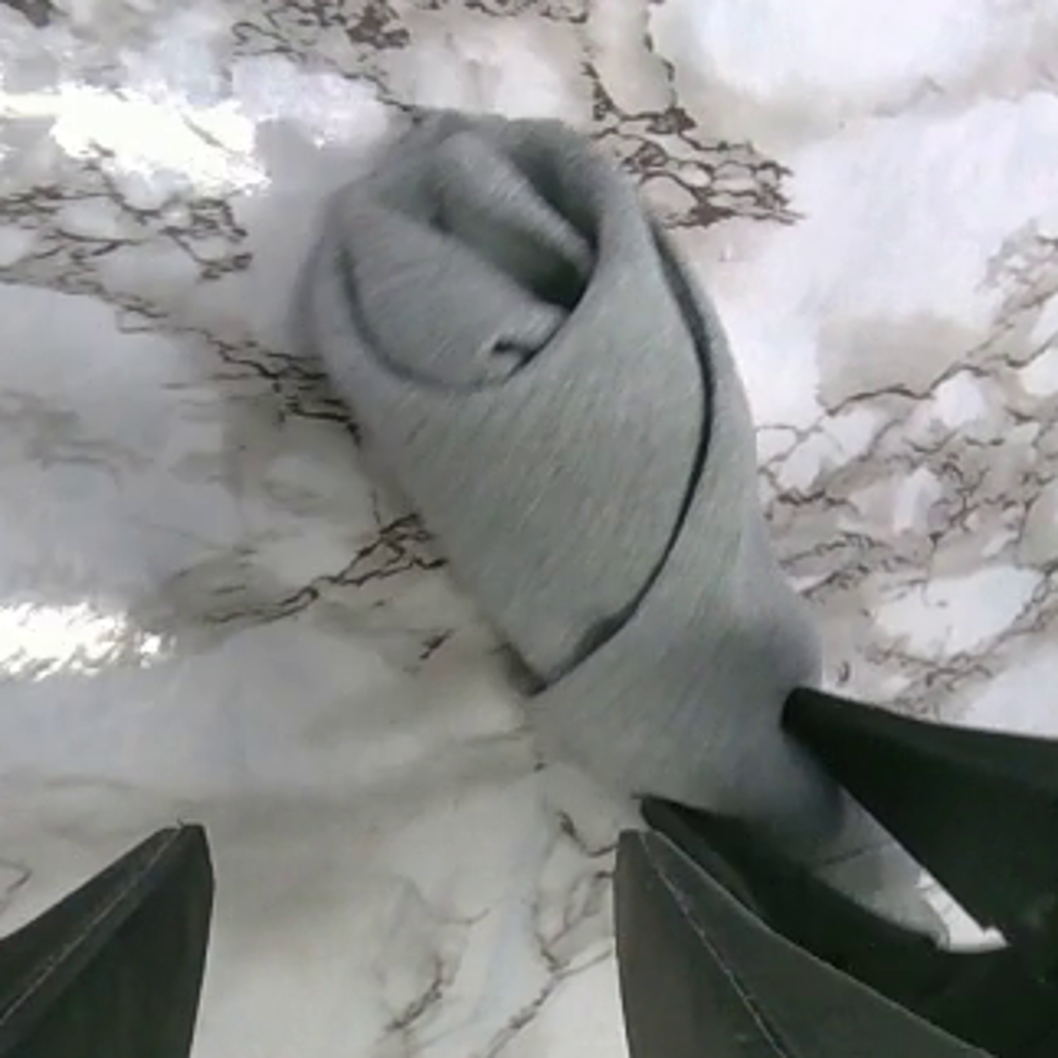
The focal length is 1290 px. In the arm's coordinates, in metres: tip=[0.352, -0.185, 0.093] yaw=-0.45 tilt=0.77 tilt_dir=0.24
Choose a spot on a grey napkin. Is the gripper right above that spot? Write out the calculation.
Grey napkin: at (515, 339)
Going straight down, the gripper lands at: (133, 657)
Error right in the image: about 0.053 m
Error up in the image: about 0.048 m
Image right, in the arm's axes = (cos(yaw), sin(yaw)) = (cos(-0.45), sin(-0.45)) = (0.900, -0.435)
Image up, in the arm's axes = (-sin(yaw), cos(yaw)) = (0.435, 0.900)
Move = error right * image right + error up * image up = 0.053 * (0.900, -0.435) + 0.048 * (0.435, 0.900) = (0.069, 0.020) m
Goal = tip + move = (0.352, -0.185) + (0.069, 0.020) = (0.421, -0.165) m
Distance to move = sqrt(0.069^2 + 0.020^2) = 0.072 m
Lined up (within 0.02 m)? 0.072 >= 0.02, so no
